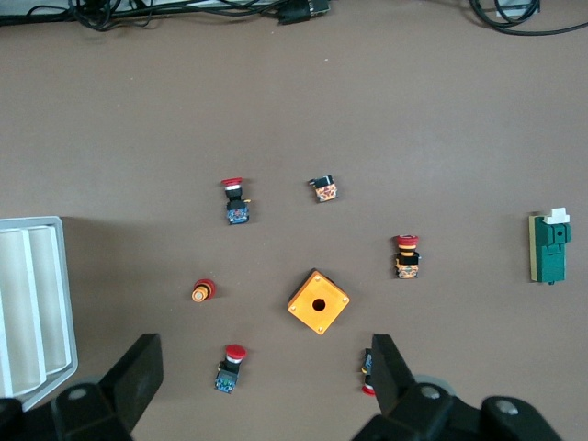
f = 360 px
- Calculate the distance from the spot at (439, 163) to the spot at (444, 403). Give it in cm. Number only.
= 60.8
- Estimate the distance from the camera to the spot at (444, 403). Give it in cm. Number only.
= 10.1
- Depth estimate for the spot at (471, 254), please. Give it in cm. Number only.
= 65.7
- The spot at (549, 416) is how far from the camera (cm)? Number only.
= 68.2
